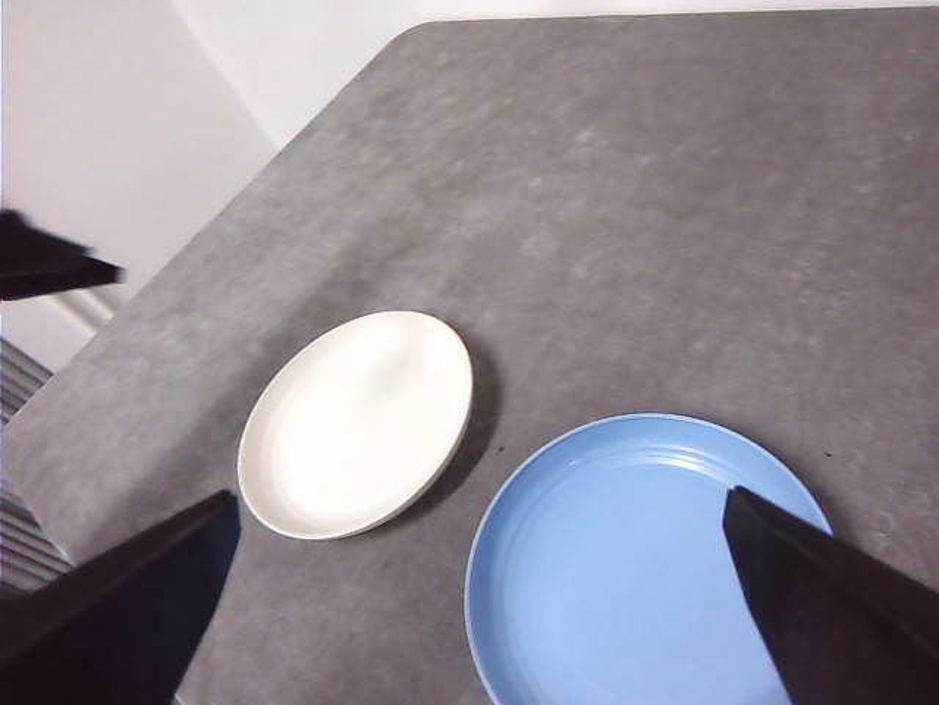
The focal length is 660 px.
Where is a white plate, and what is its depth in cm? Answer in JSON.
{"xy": [361, 423], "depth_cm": 52.2}
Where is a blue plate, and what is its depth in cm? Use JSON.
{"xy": [646, 566], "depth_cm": 37.5}
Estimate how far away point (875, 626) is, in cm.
8.2
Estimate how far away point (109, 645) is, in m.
0.087
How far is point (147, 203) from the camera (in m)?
1.360
